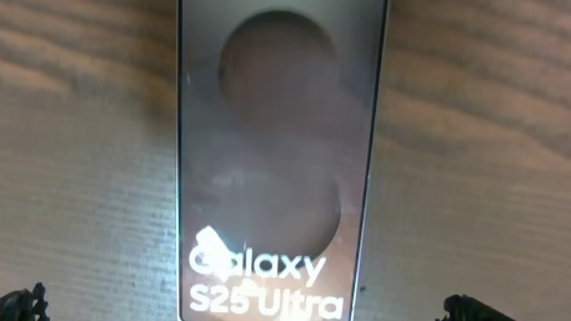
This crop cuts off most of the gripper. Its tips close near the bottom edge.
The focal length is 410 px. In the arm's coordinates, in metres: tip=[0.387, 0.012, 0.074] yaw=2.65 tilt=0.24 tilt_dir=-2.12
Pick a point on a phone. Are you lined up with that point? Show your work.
Phone: pixel (281, 138)
Spot straight below the gripper: (248, 218)
Gap right in the picture ≈ 0.013 m
Gap up in the picture ≈ 0.033 m
Picture right, in the arm's axes = (cos(yaw), sin(yaw)) = (cos(2.65), sin(2.65)) = (-0.882, 0.472)
Picture up, in the arm's axes = (-sin(yaw), cos(yaw)) = (-0.472, -0.882)
Move = gap right × picture right + gap up × picture up = 0.013 × (-0.882, 0.472) + 0.033 × (-0.472, -0.882) = (-0.027, -0.023) m
Goal = tip + move = (0.387, 0.012) + (-0.027, -0.023) = (0.360, -0.011) m
Distance to move = √((-0.027)² + (-0.023)²) = 0.035 m
Lined up (within 0.02 m)? 0.035 ≥ 0.02, so no
